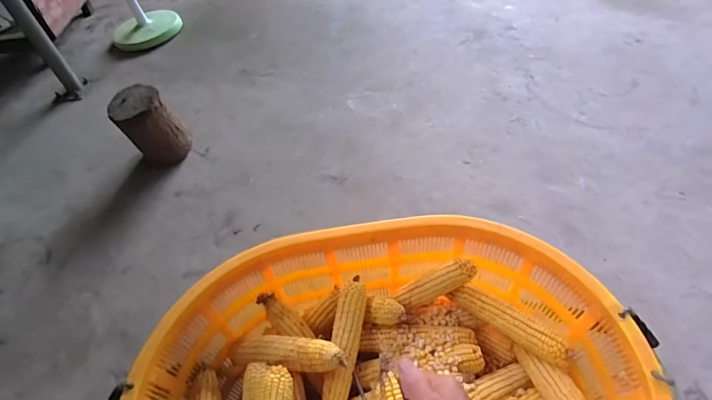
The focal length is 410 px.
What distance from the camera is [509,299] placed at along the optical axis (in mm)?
668

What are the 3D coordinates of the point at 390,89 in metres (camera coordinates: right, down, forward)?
(0.122, -0.392, 1.440)

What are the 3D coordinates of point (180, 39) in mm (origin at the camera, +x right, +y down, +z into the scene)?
(-818, -745, 1890)

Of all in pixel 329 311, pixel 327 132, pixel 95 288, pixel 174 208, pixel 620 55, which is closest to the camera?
pixel 329 311

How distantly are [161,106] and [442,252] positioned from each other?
3.173ft

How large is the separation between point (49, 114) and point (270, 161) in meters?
1.04

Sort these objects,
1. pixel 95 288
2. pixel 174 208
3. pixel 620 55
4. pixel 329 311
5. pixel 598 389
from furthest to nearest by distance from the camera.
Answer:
pixel 620 55, pixel 174 208, pixel 95 288, pixel 329 311, pixel 598 389

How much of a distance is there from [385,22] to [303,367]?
64.17 inches

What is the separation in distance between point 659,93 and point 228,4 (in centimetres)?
187.6

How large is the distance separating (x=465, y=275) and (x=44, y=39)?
5.954ft

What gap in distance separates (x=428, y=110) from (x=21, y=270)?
49.44 inches

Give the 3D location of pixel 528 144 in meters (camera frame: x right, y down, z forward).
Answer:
(0.516, -0.167, 1.214)

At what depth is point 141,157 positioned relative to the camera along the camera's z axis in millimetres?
1274

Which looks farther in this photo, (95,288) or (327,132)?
(327,132)

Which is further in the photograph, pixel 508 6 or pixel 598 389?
pixel 508 6

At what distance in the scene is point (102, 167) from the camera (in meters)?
1.22

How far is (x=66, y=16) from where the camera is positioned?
6.383 ft

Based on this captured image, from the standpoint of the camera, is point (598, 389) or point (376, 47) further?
point (376, 47)

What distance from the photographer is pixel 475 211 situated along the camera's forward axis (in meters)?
1.06

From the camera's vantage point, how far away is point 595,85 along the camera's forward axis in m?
1.36

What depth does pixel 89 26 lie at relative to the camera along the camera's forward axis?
87.55 inches

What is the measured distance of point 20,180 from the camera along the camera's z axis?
138.9 centimetres

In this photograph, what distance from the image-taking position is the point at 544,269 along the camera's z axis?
594 mm
